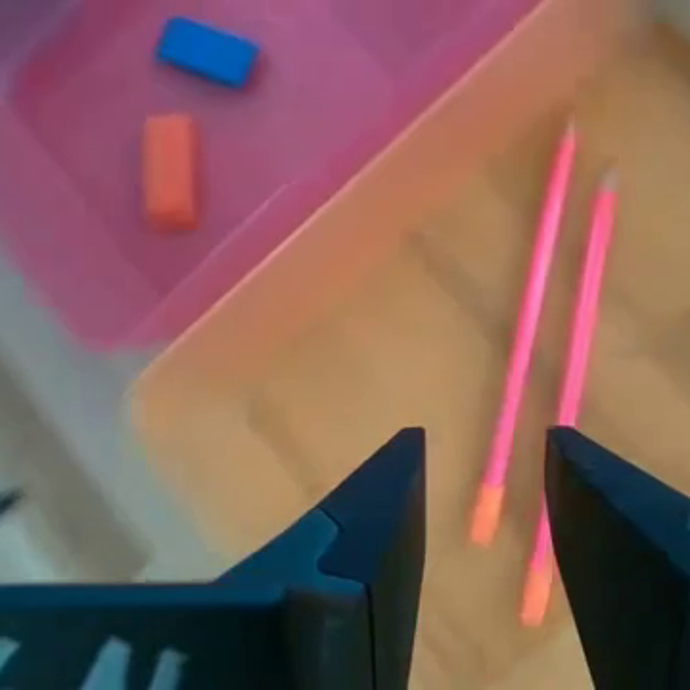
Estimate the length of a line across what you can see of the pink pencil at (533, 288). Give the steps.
Actual size: about 17.7 cm
Edges: (480, 542), (567, 128)
Size in the image = sqrt((567 - 480)^2 + (542 - 128)^2) = 423 px
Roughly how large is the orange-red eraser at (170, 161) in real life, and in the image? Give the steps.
Actual size: about 5.2 cm
Edges: (170, 115), (170, 229)
Size in the image = 229 - 115 = 114 px
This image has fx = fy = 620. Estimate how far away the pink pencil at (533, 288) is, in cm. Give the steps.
Depth = focal length * actual size / size in the image = 620 * 17.7 / 423 = 25.9 cm
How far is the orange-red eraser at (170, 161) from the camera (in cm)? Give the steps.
Depth = focal length * actual size / size in the image = 620 * 5.2 / 114 = 28.3 cm
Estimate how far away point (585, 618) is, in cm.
8.6
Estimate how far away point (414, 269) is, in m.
0.27
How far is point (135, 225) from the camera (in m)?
0.29
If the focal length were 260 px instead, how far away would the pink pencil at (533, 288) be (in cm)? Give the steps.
Depth = focal length * actual size / size in the image = 260 * 17.7 / 423 = 10.9 cm
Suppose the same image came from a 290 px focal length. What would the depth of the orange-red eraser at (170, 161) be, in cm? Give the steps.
Depth = focal length * actual size / size in the image = 290 * 5.2 / 114 = 13.2 cm
